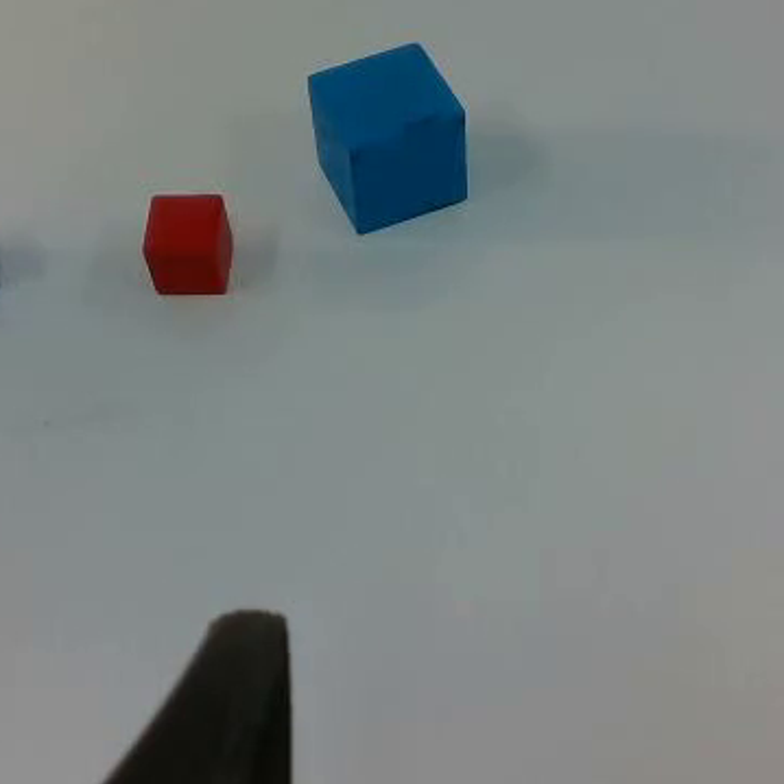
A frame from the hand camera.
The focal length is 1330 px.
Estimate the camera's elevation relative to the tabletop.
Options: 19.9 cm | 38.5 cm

38.5 cm

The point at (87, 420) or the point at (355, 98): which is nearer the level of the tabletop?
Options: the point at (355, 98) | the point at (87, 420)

the point at (87, 420)

